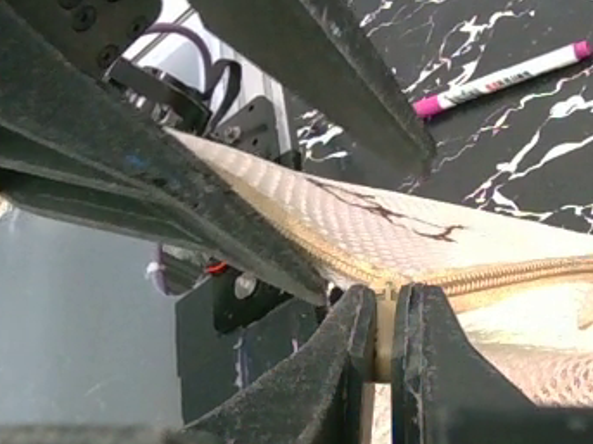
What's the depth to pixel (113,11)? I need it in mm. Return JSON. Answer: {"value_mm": 176}
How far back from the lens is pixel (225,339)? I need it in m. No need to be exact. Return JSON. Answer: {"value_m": 0.52}
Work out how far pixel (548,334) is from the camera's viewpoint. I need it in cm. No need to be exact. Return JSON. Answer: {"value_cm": 17}
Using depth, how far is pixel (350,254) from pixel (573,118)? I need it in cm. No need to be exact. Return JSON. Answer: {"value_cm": 29}
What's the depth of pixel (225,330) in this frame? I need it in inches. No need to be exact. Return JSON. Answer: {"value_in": 21}
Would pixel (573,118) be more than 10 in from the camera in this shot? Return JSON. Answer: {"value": true}
